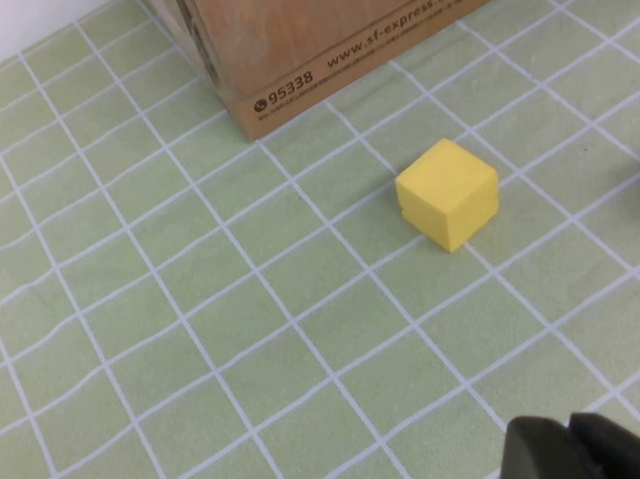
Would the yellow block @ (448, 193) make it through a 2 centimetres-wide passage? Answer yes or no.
No
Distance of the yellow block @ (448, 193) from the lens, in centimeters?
38.0
